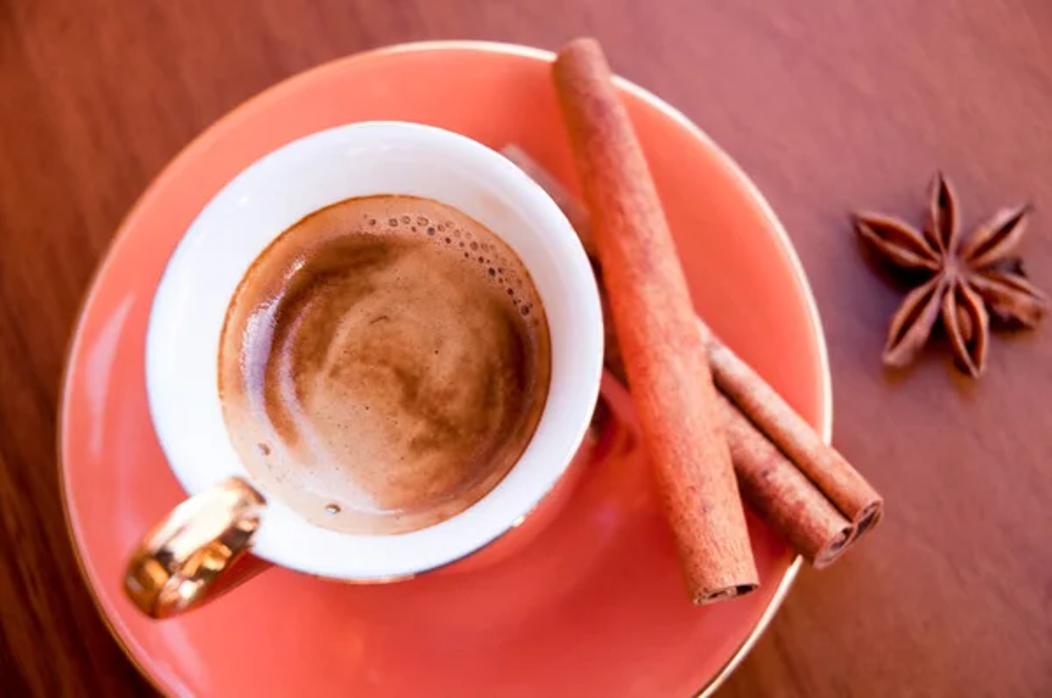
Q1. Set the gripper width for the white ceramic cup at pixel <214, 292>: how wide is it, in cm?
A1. Around 6.1 cm across.

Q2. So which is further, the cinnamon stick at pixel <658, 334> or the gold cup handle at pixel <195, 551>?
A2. The cinnamon stick, by depth.

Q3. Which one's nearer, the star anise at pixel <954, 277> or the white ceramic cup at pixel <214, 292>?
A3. Closer: the white ceramic cup

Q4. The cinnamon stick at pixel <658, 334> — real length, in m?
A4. around 0.084 m

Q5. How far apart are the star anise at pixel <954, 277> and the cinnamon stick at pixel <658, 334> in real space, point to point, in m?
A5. 0.067 m

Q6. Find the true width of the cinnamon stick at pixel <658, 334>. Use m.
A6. My estimate is 0.011 m.

